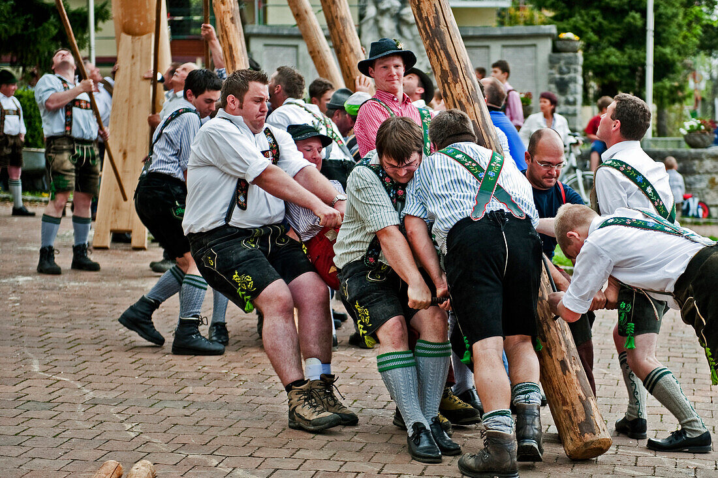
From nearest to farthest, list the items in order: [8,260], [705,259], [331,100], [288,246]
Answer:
[705,259] → [288,246] → [331,100] → [8,260]

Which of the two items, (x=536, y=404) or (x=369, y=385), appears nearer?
(x=536, y=404)

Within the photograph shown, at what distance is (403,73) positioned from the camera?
576 cm

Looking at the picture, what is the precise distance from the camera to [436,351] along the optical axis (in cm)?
427

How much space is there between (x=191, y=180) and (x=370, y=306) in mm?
1432

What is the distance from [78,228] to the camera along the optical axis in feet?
30.2

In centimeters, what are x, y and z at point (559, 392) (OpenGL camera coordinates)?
(101, -78, -430)

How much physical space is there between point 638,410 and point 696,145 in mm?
13403

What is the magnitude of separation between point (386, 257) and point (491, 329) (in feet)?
2.26

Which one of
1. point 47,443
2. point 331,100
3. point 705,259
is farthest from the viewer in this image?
point 331,100

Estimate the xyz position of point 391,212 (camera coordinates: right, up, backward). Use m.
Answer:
(0.16, 0.13, -4.24)

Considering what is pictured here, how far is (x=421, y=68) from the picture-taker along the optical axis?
18.4 metres

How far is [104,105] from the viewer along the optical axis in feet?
35.8

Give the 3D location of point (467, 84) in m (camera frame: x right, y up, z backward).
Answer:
(0.64, 0.92, -5.06)

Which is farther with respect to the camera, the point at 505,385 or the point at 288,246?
the point at 288,246

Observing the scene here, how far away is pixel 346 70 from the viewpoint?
8039mm

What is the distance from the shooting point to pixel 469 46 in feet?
61.0

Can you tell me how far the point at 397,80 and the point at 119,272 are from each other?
5011 millimetres

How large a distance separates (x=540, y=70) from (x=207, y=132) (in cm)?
1454

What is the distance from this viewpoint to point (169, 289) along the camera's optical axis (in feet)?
21.3

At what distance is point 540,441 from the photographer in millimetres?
4031

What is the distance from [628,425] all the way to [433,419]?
1.13 m

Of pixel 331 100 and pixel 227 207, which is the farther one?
pixel 331 100
